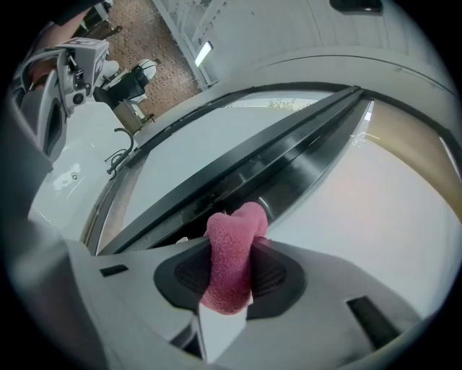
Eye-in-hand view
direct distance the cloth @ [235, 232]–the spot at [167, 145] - 114.3 cm.
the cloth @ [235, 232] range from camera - 8.8 cm.
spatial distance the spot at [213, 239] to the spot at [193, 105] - 249.4 cm.
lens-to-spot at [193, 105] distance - 184.6 cm.
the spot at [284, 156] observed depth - 20.3 cm.
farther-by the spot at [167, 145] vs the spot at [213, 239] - 86.0 cm.
